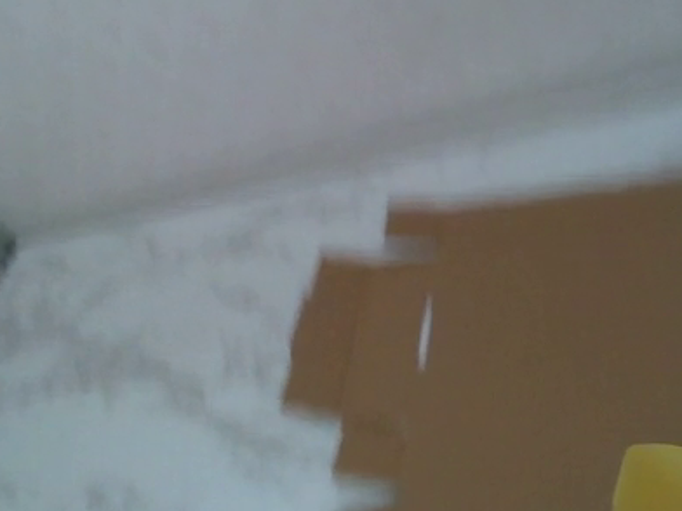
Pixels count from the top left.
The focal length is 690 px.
Euclidean distance, fingertips → the cardboard seen at (651,313)?
(A) 445 mm
(B) 308 mm
(A)
